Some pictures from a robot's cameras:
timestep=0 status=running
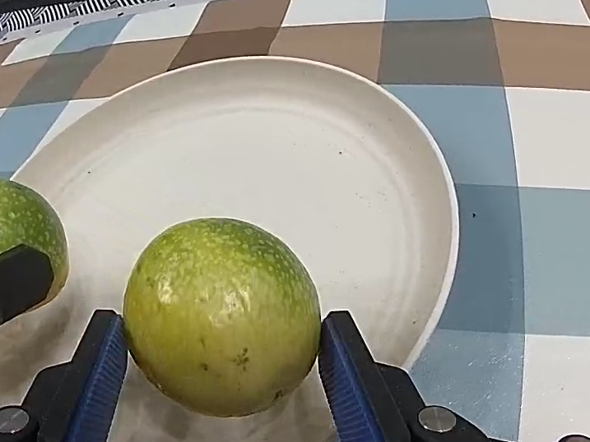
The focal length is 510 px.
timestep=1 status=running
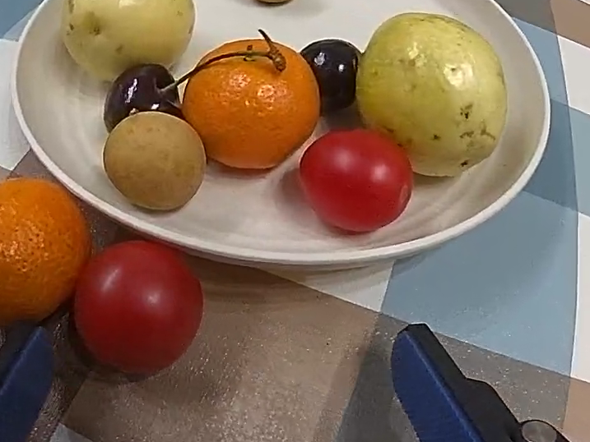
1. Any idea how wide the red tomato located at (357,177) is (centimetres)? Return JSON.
{"answer_cm": 3.4}
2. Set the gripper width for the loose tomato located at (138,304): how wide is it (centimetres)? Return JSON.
{"answer_cm": 3.4}
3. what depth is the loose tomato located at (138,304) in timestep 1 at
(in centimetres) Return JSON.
{"answer_cm": 12.4}
